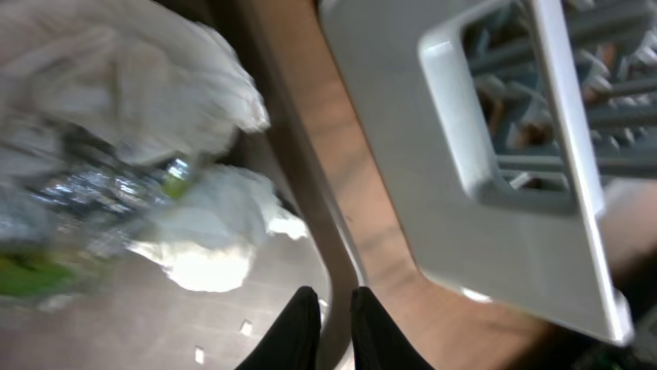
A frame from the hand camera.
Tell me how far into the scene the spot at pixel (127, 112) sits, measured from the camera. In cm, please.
11.5 cm

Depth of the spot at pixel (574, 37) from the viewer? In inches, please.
4.9 in

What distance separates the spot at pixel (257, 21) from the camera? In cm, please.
13.9 cm

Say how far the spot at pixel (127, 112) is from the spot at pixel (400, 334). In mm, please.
112 mm

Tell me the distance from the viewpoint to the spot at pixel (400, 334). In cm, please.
6.6 cm

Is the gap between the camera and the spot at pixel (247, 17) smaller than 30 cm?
yes

